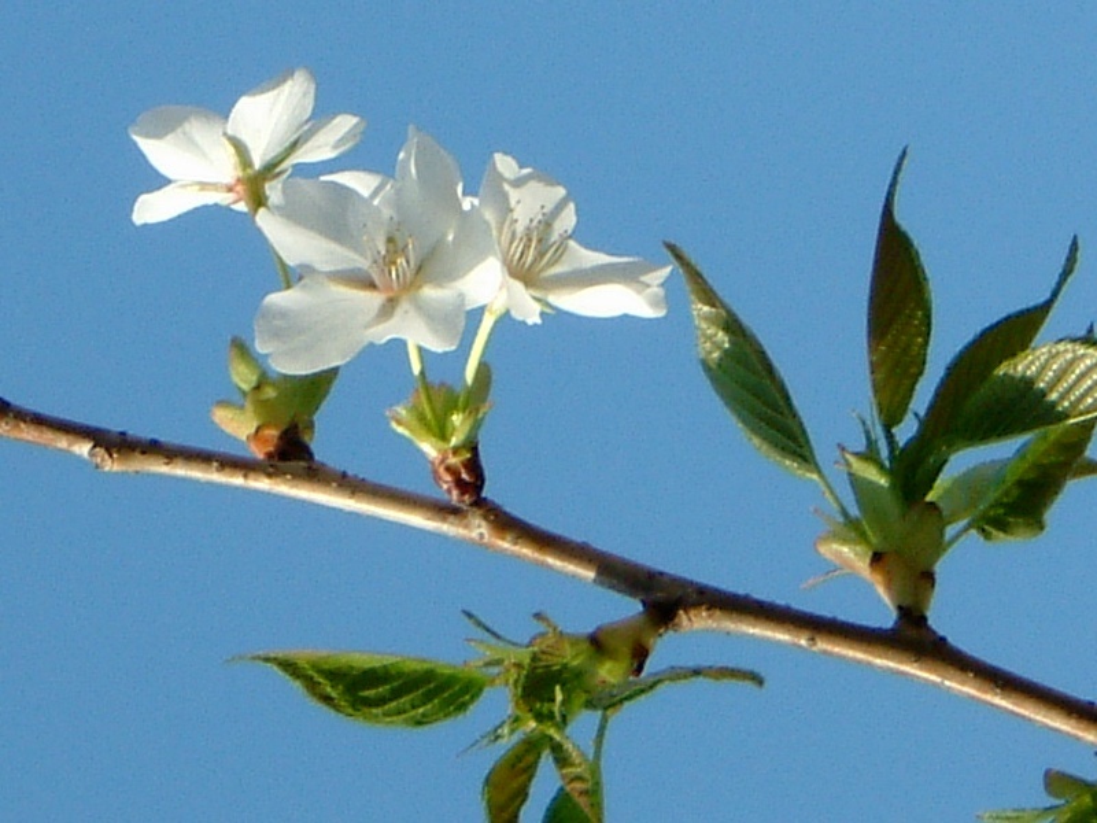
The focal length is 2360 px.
Q: What is the maximum extent of the cluster of white flowers at 381,229? No need to be exact. Don't use digits.
A: eight centimetres
Q: Planning a pinch grasp: is the white cherry blossom at 376,261 narrower than the 7.4 centimetres finger gap?
A: yes
Q: What would the small green leaflet at 896,313 measure tip to tip? No need to be exact. Don't use digits.
A: four centimetres
Q: What distance is the white cherry blossom at 376,261 from the camera at? No need to be exact. Don't use digits.
A: thirty-two centimetres
Q: need width of the small green leaflet at 896,313
No need to be exact. Don't use digits.
A: one centimetre
